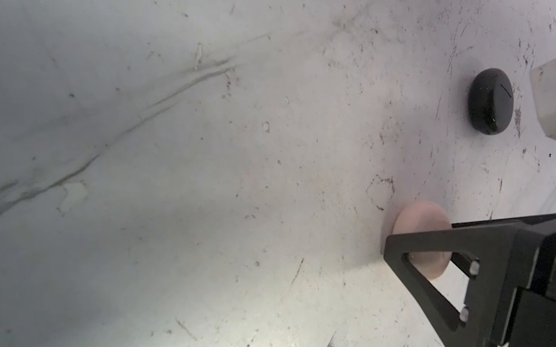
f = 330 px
Along the camera's viewing axis, the worktop at x=80, y=73 is 12.5 centimetres out.
The camera sees point x=369, y=144 at a depth of 19.1 centimetres.
Of the black case at x=491, y=100 and point x=208, y=128, the one with the larger depth is the black case at x=491, y=100.
